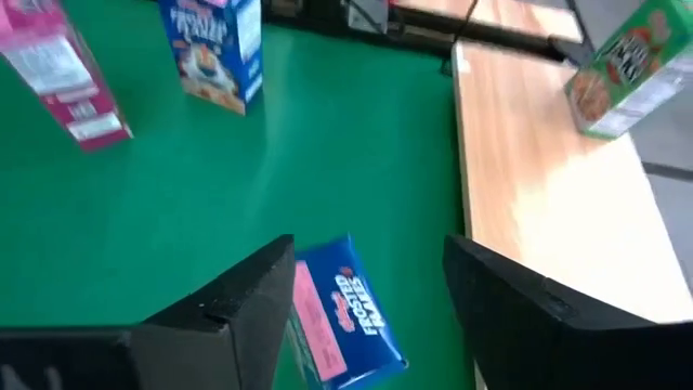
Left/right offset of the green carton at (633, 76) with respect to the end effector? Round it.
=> Close to 25 cm right.
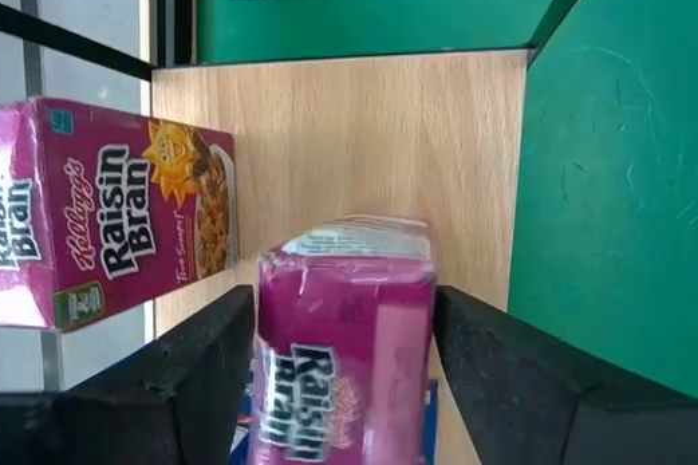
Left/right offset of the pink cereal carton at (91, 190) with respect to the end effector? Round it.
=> Close to 8 cm left.
